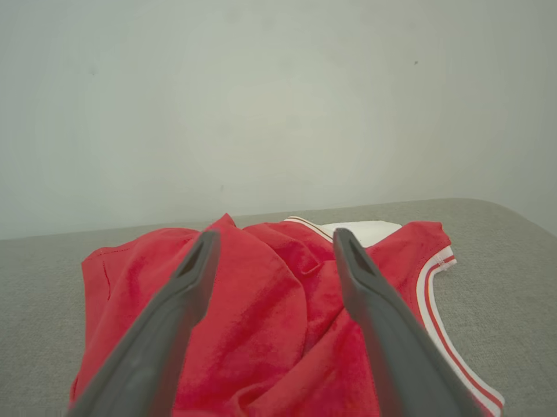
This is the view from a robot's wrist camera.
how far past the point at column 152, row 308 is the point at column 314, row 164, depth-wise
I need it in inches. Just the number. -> 20
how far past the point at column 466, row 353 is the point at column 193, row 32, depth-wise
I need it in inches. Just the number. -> 13
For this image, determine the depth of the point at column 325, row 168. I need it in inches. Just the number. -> 23
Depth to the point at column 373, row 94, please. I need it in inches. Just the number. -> 21
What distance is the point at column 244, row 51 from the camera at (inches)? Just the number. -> 21
